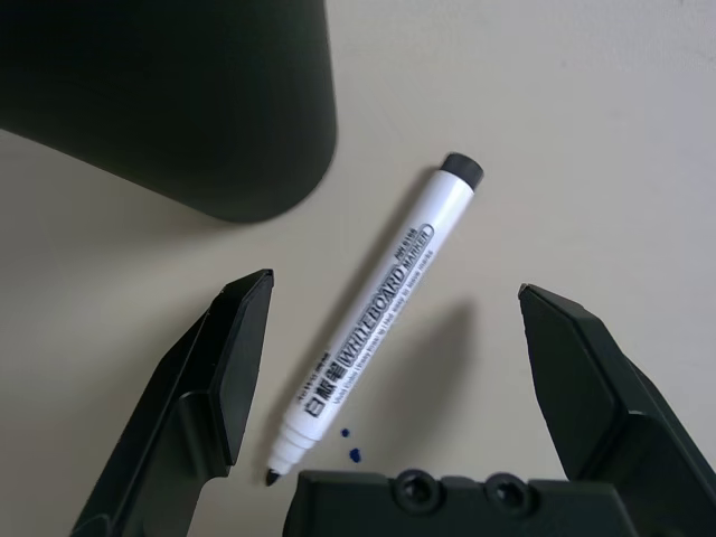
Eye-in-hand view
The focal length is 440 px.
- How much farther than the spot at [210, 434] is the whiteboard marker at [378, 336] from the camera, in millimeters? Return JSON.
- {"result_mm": 55}
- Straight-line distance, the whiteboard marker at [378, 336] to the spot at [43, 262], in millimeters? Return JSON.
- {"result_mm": 128}
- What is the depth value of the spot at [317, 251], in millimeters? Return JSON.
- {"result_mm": 157}
